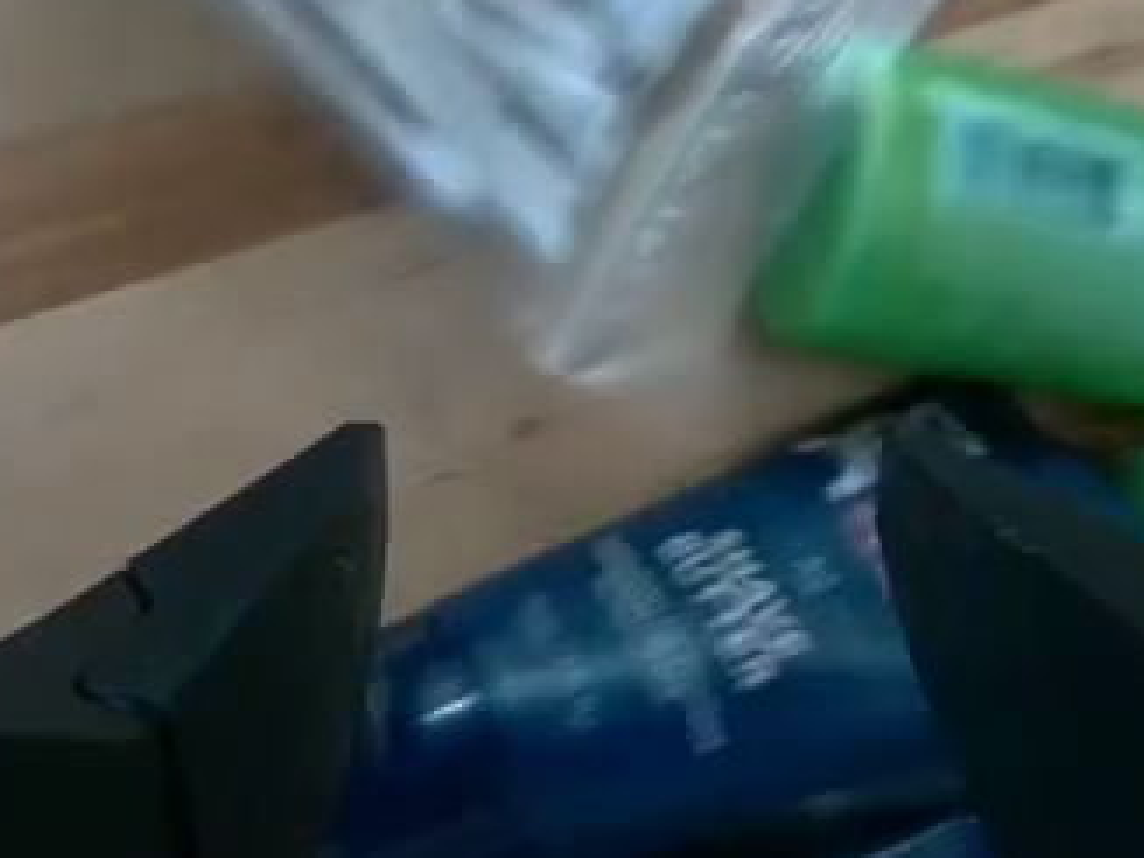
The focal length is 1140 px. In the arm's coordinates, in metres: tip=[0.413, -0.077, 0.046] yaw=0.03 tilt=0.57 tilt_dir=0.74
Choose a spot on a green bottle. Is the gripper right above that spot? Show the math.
Green bottle: at (1051, 243)
Spot straight below the gripper: (503, 449)
Offset right in the image ≈ 0.056 m
Offset up in the image ≈ 0.024 m
Image right, in the arm's axes = (cos(yaw), sin(yaw)) = (cos(0.03), sin(0.03)) = (1.000, 0.030)
Image up, in the arm's axes = (-sin(yaw), cos(yaw)) = (-0.030, 1.000)
Move = offset right × image right + offset up × image up = 0.056 × (1.000, 0.030) + 0.024 × (-0.030, 1.000) = (0.055, 0.026) m
New position = tip + move = (0.413, -0.077) + (0.055, 0.026) = (0.468, -0.051) m
Length of the move = √(0.055² + 0.026²) = 0.061 m
Lined up (within 0.02 m)? 0.061 ≥ 0.02, so no
